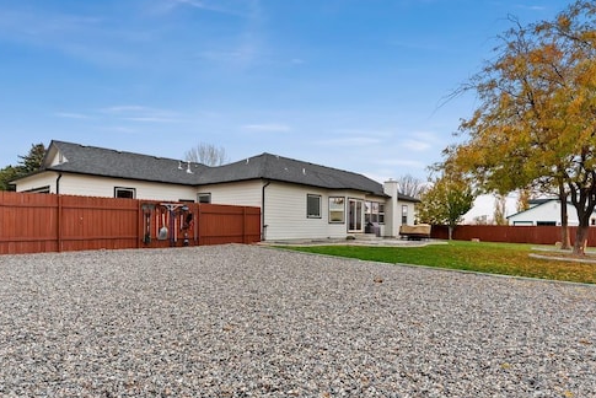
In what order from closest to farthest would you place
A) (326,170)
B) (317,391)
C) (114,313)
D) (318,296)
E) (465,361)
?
(317,391), (465,361), (114,313), (318,296), (326,170)

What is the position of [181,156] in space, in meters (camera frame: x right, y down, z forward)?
(-14.31, -5.06, 45.37)

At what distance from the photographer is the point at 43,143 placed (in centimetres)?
3735

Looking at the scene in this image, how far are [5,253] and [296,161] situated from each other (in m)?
15.6

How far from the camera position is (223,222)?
16.1m

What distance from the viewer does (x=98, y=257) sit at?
1061cm

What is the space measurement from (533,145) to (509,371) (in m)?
11.0

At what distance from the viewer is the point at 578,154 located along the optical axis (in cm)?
1139

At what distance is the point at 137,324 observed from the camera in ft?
13.8

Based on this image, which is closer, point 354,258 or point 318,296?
point 318,296

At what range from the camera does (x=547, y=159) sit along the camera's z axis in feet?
35.0

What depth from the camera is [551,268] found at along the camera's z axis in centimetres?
966

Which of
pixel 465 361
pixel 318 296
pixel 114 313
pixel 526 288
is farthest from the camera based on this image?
pixel 526 288

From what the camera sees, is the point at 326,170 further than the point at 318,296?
Yes

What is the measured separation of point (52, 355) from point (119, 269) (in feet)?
17.5

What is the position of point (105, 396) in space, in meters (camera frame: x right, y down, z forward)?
(-1.39, 1.42, 2.54)

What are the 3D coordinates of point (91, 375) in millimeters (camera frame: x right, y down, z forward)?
(-1673, 1434, 2881)

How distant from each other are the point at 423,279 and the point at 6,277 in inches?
330

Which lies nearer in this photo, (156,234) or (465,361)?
(465,361)

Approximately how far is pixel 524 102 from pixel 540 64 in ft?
4.05

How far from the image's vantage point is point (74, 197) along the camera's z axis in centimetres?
1237

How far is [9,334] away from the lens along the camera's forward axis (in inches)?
149

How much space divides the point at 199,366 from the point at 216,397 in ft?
1.95
